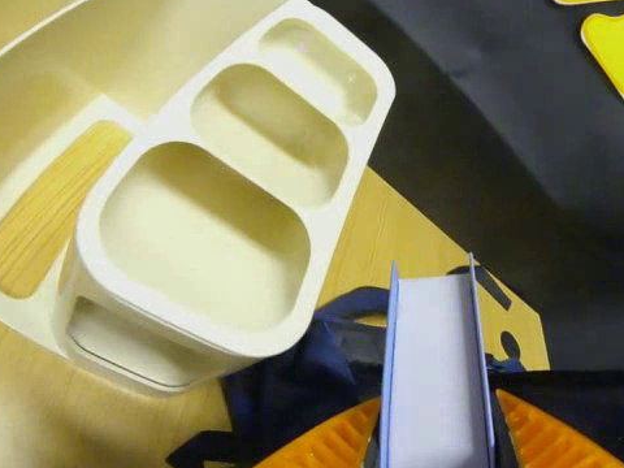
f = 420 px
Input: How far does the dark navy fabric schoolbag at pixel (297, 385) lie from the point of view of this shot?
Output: About 0.266 m.
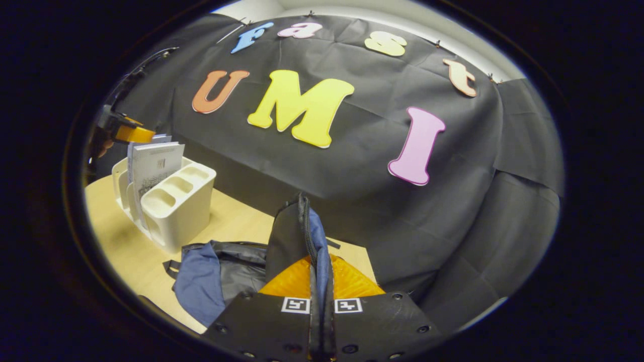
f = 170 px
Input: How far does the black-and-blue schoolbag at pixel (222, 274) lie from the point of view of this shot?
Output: About 0.280 m.
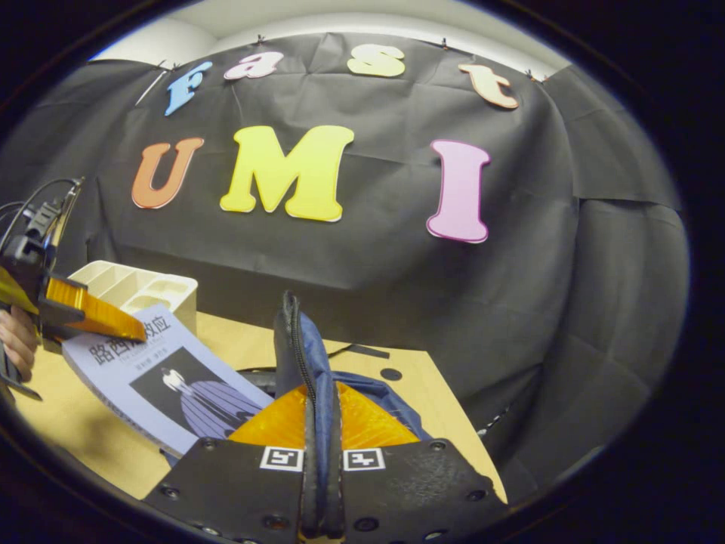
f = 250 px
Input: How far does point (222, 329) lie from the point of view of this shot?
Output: About 0.586 m.
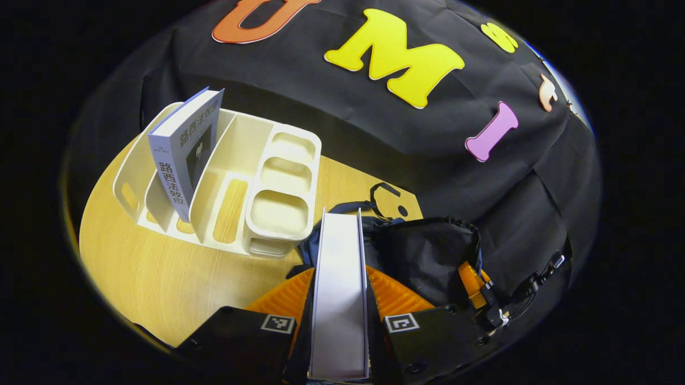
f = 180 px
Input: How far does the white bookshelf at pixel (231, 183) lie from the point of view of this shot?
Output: About 0.383 m.
